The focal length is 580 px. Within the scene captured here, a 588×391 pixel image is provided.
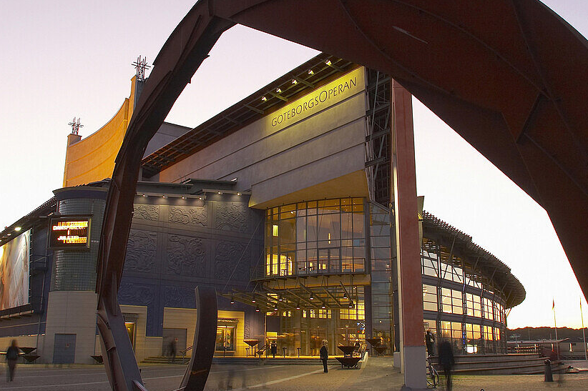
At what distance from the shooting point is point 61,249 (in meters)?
39.7

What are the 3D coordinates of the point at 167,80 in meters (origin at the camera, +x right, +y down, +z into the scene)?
(-1.10, -1.00, 4.99)

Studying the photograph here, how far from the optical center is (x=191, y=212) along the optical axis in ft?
150

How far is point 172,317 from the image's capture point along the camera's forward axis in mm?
43356

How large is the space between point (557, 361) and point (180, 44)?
1386 inches

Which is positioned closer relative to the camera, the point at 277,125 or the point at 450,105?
the point at 450,105

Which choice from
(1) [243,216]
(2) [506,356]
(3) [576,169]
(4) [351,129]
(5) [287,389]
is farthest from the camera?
(1) [243,216]

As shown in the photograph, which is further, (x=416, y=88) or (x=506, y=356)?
(x=506, y=356)

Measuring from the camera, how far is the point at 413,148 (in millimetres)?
19290

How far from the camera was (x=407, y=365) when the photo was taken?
58.0 feet

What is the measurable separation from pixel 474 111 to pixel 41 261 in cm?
4630

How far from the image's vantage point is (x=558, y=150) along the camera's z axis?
7.46 ft

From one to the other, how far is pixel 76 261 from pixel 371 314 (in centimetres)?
2189

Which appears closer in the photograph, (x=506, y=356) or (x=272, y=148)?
(x=506, y=356)

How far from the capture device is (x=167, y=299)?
1704 inches

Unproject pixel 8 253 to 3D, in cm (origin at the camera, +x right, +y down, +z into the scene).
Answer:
(-2458, 499, 4987)

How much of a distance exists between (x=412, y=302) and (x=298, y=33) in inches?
612

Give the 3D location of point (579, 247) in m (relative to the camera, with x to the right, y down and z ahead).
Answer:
(1.15, 0.21, 2.33)

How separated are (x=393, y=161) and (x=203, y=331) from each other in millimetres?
25554

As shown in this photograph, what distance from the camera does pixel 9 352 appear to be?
23.4m

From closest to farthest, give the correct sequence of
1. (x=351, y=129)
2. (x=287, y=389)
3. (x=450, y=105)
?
(x=450, y=105)
(x=287, y=389)
(x=351, y=129)

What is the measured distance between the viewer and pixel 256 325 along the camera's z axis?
154 ft

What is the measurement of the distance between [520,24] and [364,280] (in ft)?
140
